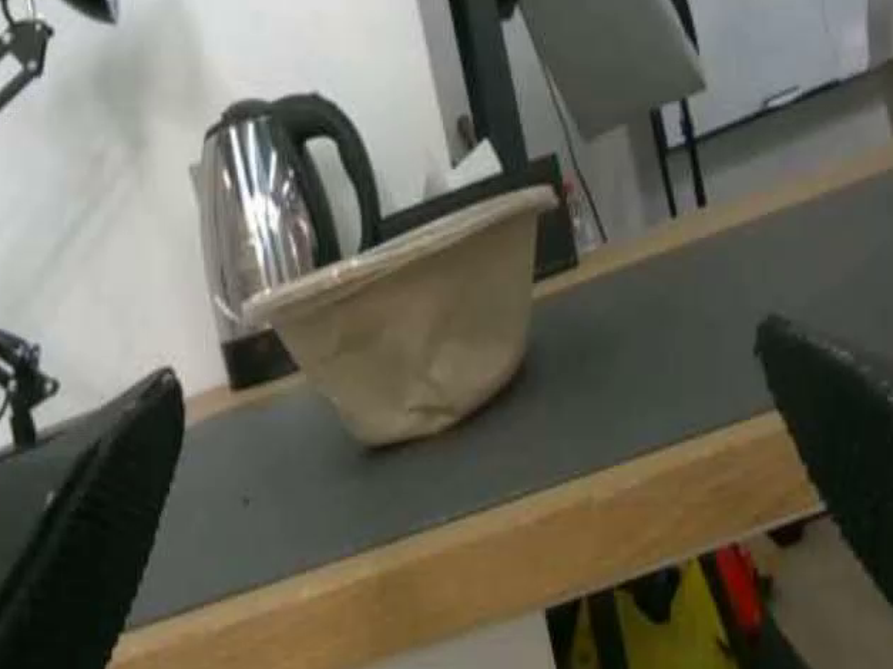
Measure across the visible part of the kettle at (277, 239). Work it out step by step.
True size ~ 19.7 cm
Opposite edges: (204, 248), (379, 229)
Apparent size = sqrt((379 - 204)**2 + (248 - 229)**2) = 176 px
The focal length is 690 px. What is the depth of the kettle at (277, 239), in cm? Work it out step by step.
Distance from the camera = focal length * true size / apparent size = 690 * 19.7 / 176 = 77.2 cm
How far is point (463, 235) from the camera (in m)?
0.296
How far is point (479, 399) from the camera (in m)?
0.344
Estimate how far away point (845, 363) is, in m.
0.100
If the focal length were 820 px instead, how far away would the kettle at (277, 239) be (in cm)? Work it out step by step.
Distance from the camera = focal length * true size / apparent size = 820 * 19.7 / 176 = 91.8 cm
